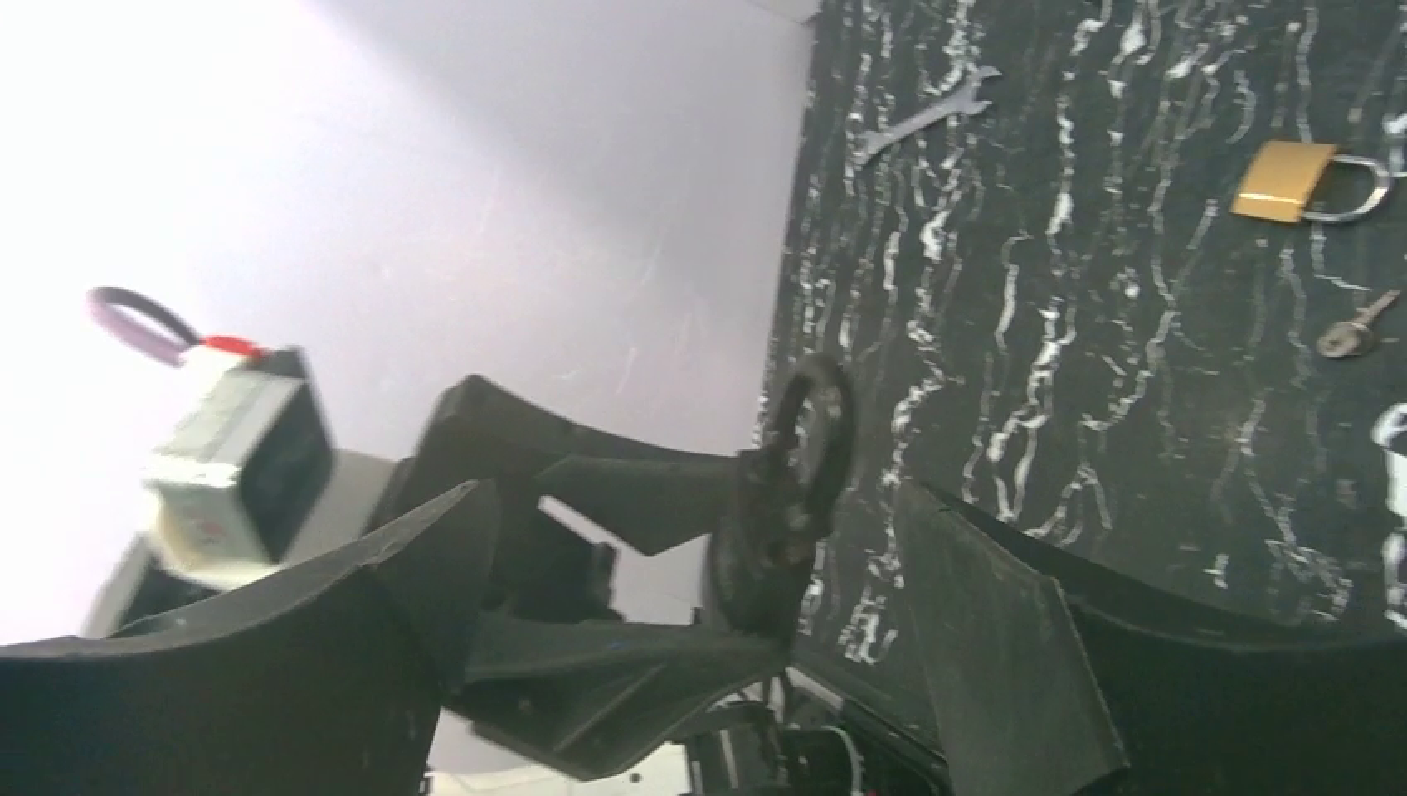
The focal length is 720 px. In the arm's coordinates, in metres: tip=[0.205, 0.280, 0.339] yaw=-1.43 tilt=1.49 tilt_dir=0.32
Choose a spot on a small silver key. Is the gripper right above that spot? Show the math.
Small silver key: at (1346, 340)
Going straight down, the gripper lands: right of the image
Error right in the image ≈ 0.011 m, ignoring height (the point only appears left of the landing spot because of the viewpoint)
Error up in the image ≈ 0.117 m
Image right, in the arm's axes = (cos(yaw), sin(yaw)) = (cos(-1.43), sin(-1.43)) = (0.140, -0.990)
Image up, in the arm's axes = (-sin(yaw), cos(yaw)) = (0.990, 0.140)
Move = error right × image right + error up × image up = 0.011 × (0.140, -0.990) + 0.117 × (0.990, 0.140) = (0.117, 0.005) m
Goal = tip + move = (0.205, 0.280) + (0.117, 0.005) = (0.322, 0.285) m
Distance to move = √(0.117² + 0.005²) = 0.117 m
Lined up (within 0.02 m)? 0.117 ≥ 0.02, so no
